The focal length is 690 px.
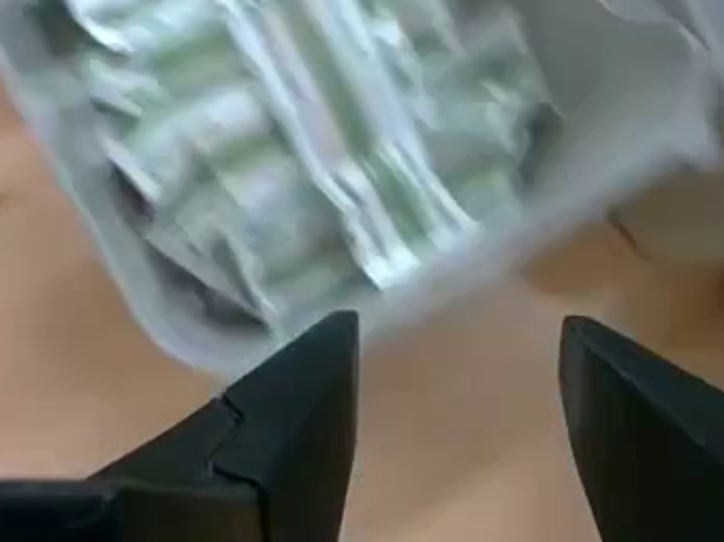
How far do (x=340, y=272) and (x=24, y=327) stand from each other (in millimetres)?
93

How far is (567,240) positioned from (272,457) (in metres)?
0.18

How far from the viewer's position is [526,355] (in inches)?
8.80

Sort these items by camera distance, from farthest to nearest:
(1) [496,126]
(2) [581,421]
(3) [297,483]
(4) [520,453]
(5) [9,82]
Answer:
(4) [520,453] → (1) [496,126] → (5) [9,82] → (2) [581,421] → (3) [297,483]

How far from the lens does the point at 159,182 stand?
0.15m

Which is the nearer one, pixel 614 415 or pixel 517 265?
pixel 614 415

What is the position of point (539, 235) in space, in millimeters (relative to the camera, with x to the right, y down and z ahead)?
(38, -8, 146)

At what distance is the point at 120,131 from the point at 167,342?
0.187 feet

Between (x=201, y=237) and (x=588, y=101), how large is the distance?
0.11m

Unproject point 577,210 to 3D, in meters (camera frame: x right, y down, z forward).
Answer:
(0.047, -0.013, 0.146)

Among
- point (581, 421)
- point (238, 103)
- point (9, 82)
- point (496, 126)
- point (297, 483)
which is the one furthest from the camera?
point (496, 126)

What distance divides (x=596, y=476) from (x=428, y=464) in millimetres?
129

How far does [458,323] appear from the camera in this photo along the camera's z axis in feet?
0.72

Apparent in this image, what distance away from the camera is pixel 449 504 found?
0.708ft

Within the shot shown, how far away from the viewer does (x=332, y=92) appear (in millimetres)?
176

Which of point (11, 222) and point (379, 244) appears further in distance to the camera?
point (11, 222)

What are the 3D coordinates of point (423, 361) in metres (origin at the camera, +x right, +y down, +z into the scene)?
(0.020, 0.028, 0.218)

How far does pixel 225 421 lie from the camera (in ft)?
0.24

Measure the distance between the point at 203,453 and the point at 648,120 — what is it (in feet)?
0.45

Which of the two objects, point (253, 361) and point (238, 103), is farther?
point (238, 103)

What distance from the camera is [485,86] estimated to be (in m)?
0.20

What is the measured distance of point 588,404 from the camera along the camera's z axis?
92 mm

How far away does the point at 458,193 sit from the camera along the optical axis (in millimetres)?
188
